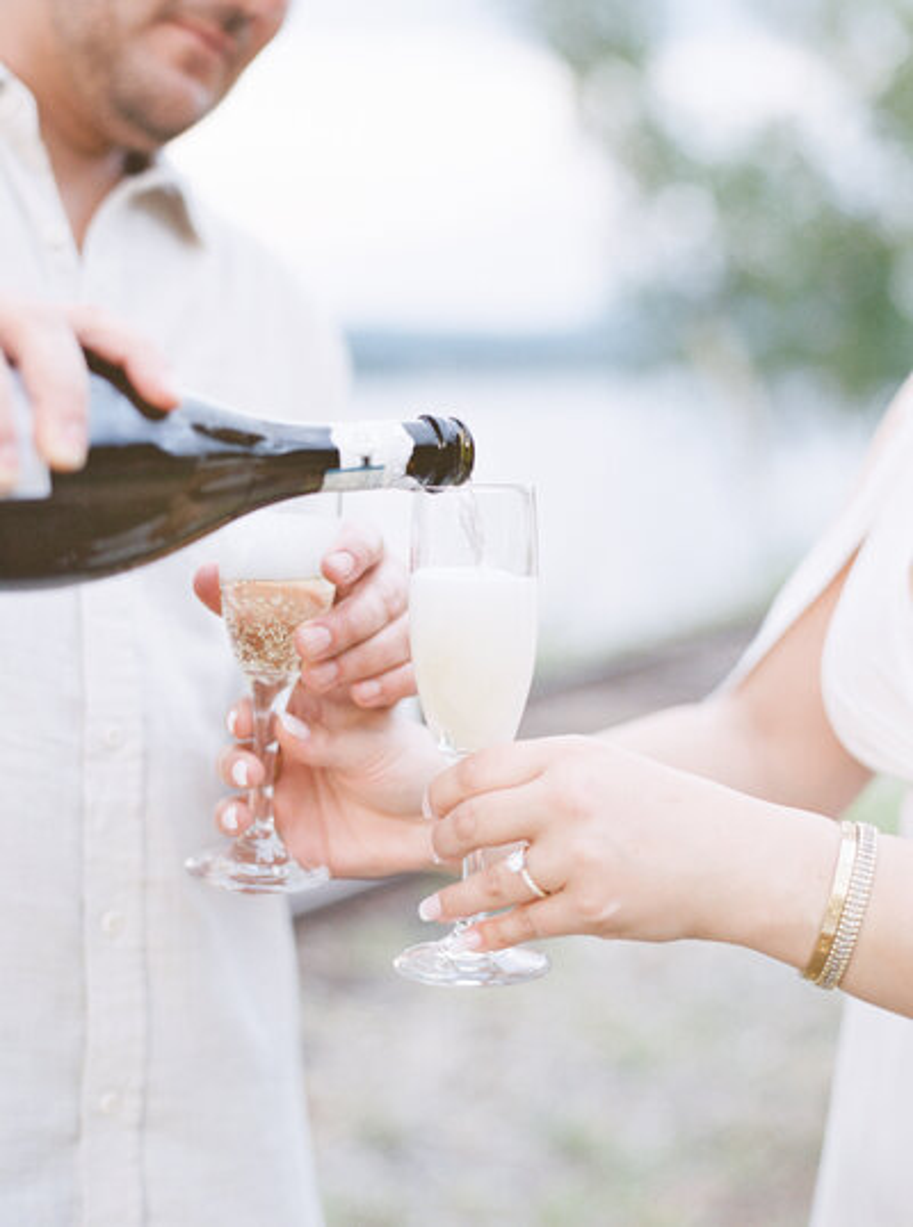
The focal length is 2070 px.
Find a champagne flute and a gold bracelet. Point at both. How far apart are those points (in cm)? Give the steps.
Champagne flute: pixel (473, 669), depth ≈ 83.5 cm
Gold bracelet: pixel (845, 904), depth ≈ 76.9 cm
Gap in the image plane ≈ 16.2 cm
Depth gap = 83.5 - 76.9 = 6.6 cm
Straight-line distance = √(gap in the image plane² + depth gap²) = √(16.2² + 6.6²) = 17.5 cm
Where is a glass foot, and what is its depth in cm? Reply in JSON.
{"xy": [469, 965], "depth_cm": 82.3}
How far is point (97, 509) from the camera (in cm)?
73.8
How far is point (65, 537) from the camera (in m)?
0.73
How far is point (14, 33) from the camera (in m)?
0.97
